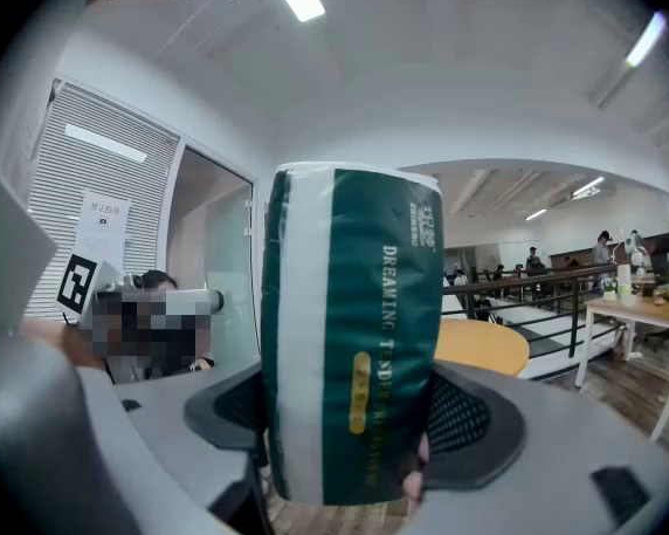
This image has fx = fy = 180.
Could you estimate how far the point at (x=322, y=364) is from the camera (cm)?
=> 7.0 cm.
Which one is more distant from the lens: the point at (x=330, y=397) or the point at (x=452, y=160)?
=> The point at (x=452, y=160).
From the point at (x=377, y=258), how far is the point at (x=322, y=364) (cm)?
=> 5.2 cm.
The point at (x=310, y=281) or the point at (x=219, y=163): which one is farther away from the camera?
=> The point at (x=219, y=163).
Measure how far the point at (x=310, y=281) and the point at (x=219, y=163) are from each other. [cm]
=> 196.0 cm.
